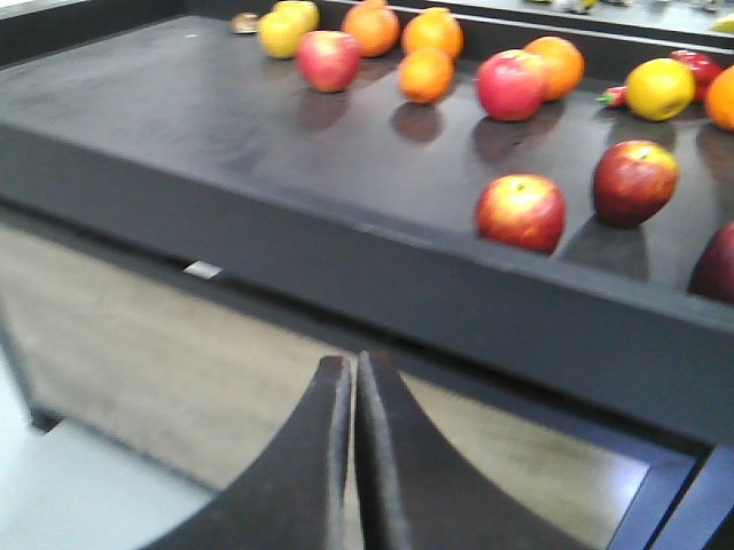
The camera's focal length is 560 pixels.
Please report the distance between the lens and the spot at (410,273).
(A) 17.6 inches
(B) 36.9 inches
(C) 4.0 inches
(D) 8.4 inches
(A) 17.6 inches
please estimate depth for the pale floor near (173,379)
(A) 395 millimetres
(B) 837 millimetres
(B) 837 millimetres
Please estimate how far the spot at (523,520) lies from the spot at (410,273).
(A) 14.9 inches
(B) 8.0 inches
(A) 14.9 inches
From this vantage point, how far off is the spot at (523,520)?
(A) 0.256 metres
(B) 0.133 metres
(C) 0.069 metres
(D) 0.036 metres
(C) 0.069 metres
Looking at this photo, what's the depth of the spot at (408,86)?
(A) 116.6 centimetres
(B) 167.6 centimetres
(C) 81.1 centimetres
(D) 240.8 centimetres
(C) 81.1 centimetres
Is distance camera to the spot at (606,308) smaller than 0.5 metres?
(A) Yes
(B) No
(A) Yes
